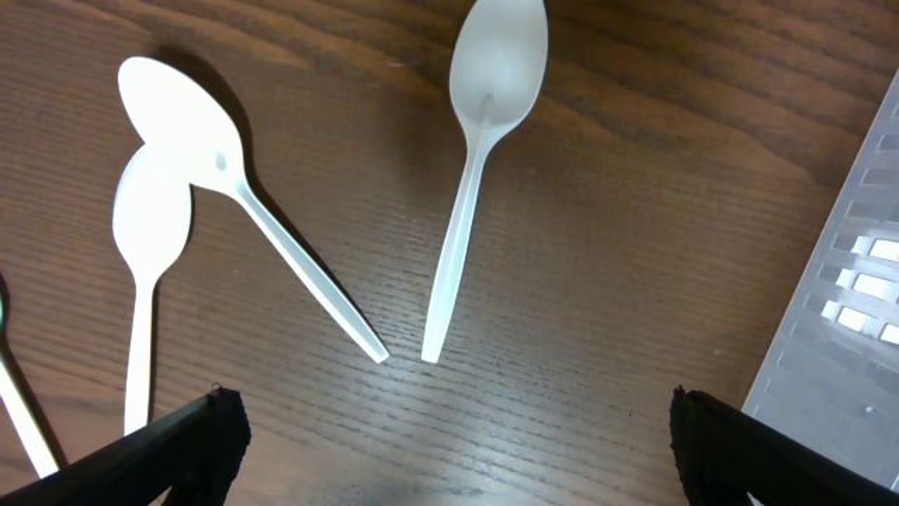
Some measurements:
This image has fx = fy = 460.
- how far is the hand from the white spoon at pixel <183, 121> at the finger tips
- ~17.8 centimeters
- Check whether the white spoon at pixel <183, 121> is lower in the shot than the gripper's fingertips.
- no
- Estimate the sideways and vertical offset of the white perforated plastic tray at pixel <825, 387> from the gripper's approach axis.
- 14.5 centimeters to the right and 5.1 centimeters down
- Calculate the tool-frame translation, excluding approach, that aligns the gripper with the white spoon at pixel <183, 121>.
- 11.6 centimeters to the left and 3.8 centimeters up
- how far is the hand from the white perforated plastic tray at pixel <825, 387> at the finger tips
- ~16.7 centimeters
